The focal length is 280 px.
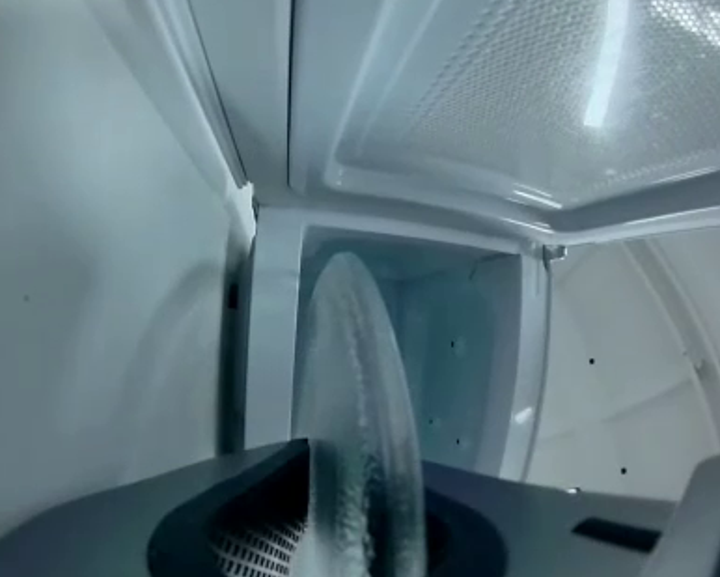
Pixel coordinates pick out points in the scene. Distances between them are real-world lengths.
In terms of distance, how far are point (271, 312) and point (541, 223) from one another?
175 mm

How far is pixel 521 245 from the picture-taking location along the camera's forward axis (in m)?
0.21

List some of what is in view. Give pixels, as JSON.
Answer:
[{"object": "plate", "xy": [357, 436]}]

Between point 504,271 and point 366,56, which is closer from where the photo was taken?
point 366,56

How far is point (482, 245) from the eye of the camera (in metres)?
0.20

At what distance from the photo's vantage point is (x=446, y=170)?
127 millimetres

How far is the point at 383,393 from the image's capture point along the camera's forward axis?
0.08 metres

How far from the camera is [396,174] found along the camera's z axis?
0.431ft

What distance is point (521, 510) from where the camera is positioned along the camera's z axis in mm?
50

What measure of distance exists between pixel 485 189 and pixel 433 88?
0.08 meters

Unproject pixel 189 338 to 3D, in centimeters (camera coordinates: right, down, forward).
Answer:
(-7.3, 2.2, 10.5)

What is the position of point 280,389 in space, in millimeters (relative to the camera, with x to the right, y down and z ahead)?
(-45, 59, 153)

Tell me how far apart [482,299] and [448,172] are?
0.523 ft

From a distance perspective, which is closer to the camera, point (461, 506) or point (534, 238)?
point (461, 506)

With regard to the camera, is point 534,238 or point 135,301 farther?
point 534,238

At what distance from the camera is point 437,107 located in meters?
0.08

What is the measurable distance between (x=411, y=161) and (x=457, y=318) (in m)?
0.22

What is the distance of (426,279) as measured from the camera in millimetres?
370
